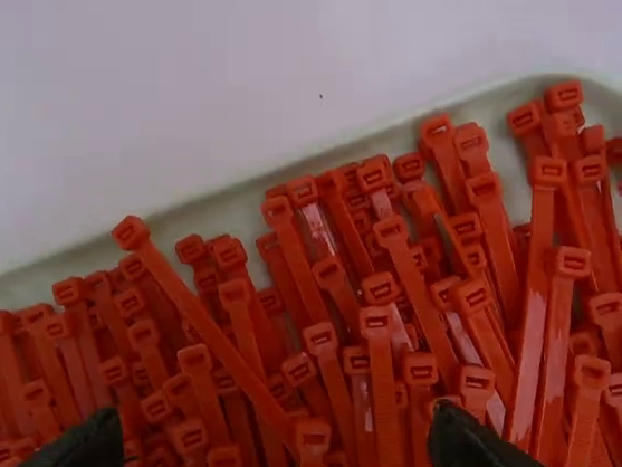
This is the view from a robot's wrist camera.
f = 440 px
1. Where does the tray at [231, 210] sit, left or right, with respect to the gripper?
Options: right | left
left
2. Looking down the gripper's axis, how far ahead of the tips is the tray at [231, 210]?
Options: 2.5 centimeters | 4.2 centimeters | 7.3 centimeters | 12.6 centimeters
7.3 centimeters
